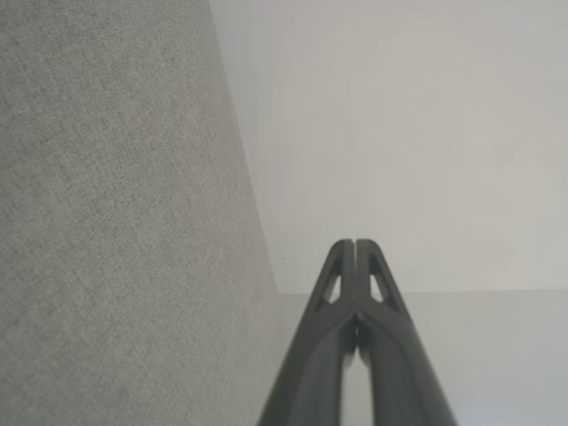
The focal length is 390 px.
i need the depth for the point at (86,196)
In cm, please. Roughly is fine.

20 cm.

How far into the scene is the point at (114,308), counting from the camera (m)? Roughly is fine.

0.22 m.

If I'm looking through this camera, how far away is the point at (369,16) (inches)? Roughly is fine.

19 in.

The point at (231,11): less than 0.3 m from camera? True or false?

False.

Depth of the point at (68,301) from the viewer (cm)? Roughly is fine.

19 cm.

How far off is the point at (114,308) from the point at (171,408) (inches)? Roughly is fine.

3 in.

